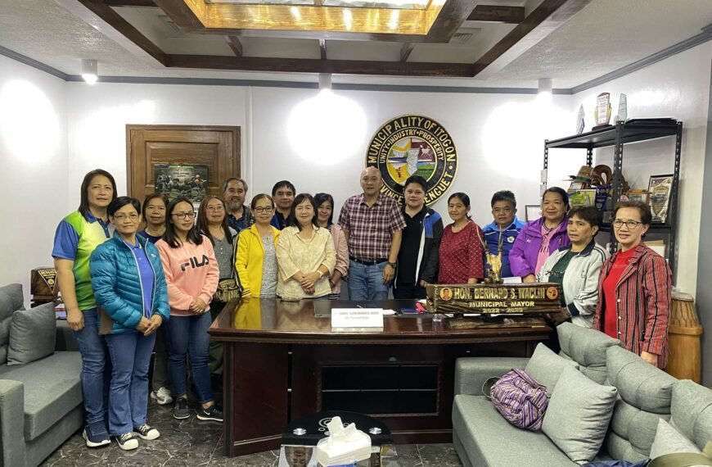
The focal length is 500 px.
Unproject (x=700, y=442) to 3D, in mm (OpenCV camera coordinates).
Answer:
(1052, 639, 1533)

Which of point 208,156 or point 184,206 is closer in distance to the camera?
point 184,206

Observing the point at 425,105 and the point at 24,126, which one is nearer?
the point at 24,126

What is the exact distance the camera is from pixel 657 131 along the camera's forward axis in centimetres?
344

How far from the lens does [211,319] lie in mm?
3330

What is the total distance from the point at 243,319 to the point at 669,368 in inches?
106

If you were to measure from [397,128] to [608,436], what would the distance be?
3.55m

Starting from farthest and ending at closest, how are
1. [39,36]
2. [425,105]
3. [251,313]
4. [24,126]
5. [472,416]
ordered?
[425,105], [24,126], [39,36], [251,313], [472,416]

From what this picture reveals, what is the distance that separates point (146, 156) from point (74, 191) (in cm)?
80

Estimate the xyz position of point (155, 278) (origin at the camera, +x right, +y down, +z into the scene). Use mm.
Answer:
(-1115, 248, 2783)

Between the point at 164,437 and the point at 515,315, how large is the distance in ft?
7.00

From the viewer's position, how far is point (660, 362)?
247cm

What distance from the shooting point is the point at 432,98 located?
503cm

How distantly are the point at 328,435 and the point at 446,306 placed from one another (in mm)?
1019

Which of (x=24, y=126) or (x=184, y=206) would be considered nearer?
(x=184, y=206)

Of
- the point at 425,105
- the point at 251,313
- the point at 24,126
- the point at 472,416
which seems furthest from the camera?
the point at 425,105

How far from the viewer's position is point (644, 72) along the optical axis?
154 inches

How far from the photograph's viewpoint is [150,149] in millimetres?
4875

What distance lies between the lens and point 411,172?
16.6 feet

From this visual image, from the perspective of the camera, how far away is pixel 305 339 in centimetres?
255

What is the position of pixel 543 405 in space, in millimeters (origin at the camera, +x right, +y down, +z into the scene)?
(835, 766, 2230)

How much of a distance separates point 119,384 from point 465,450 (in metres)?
1.86

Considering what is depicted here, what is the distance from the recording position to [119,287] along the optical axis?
8.71 ft
